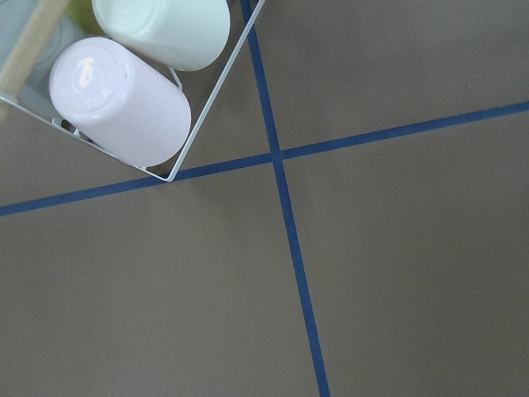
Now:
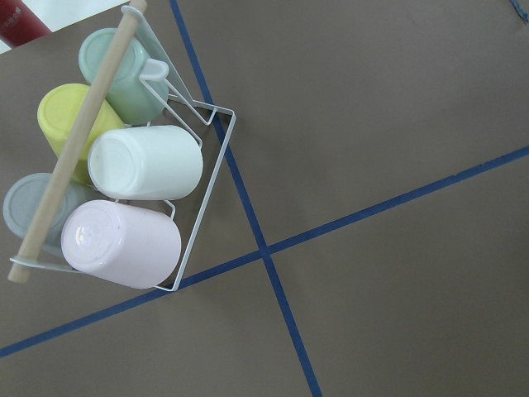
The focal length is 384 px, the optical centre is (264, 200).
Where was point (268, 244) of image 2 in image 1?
[281, 148]
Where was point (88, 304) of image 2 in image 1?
[68, 181]
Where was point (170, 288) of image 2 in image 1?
[165, 177]
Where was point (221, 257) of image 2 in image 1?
[226, 154]
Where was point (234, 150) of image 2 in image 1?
[259, 34]
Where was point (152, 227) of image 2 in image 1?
[162, 90]
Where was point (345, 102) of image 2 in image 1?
[397, 0]
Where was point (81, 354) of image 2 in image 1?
[55, 233]
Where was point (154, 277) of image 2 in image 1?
[155, 154]
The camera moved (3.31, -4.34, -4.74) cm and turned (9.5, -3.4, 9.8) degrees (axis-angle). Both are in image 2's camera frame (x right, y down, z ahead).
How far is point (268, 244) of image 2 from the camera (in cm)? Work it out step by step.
Same point in image 1: (281, 148)
Lens distortion: small
Corrected for the turn = (281, 148) rotated by (-9.5, 3.4, -9.8) degrees = (300, 208)
Parallax in y = 208 - 244 = -36 px
Pixels from centre = 208 - 200 = 8 px
Depth = (focal length * move down - pixels from centre * move ahead) / parallax = (384 * (-4.34) - 8 * (-4.74)) / (-36) = (-1666.56 - (-37.92)) / (-36) = -1628.64 / (-36) = 45.2 cm
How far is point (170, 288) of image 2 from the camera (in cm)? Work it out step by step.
Same point in image 1: (165, 177)
Lens distortion: small
Corrected for the turn = (165, 177) rotated by (-9.5, 3.4, -9.8) degrees = (191, 256)
Parallax in y = 256 - 288 = -32 px
Pixels from centre = 256 - 200 = 56 px
Depth = (focal length * move down - pixels from centre * move ahead) / parallax = (384 * (-4.34) - 56 * (-4.74)) / (-32) = (-1666.56 - (-265.44)) / (-32) = -1401.12 / (-32) = 43.8 cm
